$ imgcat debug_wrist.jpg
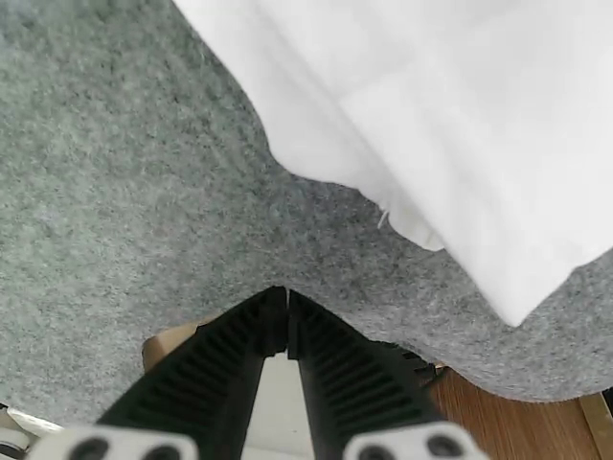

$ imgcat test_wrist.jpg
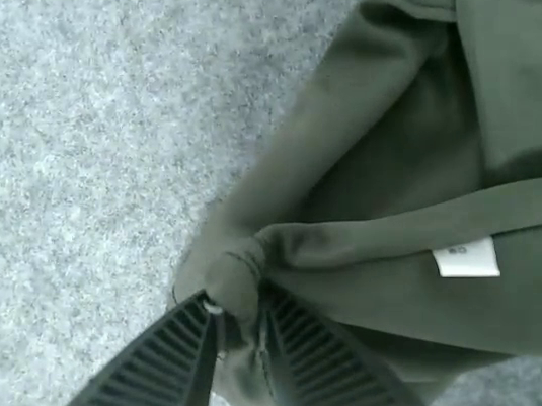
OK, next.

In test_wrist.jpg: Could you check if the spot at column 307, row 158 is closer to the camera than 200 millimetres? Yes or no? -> yes
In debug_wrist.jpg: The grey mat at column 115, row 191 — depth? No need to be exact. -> About 184 millimetres.
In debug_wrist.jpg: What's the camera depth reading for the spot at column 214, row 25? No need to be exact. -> 90 millimetres from the camera.
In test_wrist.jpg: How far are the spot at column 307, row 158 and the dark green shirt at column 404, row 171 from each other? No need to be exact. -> Around 31 millimetres, point to point.
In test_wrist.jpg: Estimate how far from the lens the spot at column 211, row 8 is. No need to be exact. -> I'd say 156 millimetres.
